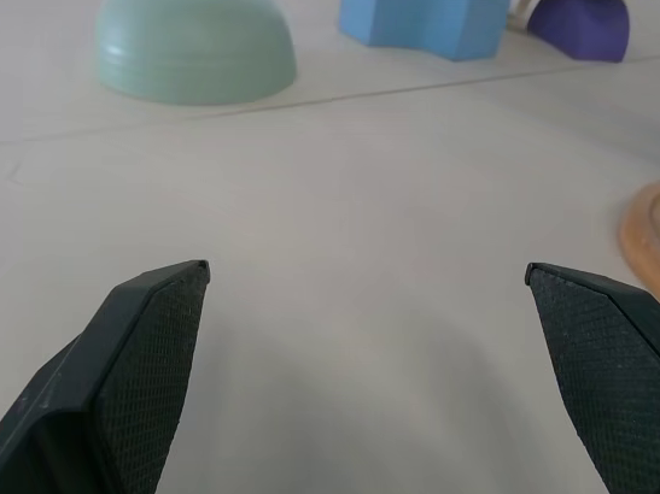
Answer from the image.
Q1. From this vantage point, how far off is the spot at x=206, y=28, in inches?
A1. Around 10.1 in.

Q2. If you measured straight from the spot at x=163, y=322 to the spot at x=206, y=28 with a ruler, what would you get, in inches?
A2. I'd say 8.8 in.

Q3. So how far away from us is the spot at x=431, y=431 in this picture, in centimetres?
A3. 12.1 cm.

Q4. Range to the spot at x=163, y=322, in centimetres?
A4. Looks like 7.7 cm.

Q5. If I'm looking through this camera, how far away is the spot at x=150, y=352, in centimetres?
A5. I'd estimate 7.1 cm.

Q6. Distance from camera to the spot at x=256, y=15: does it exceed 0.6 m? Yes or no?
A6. no

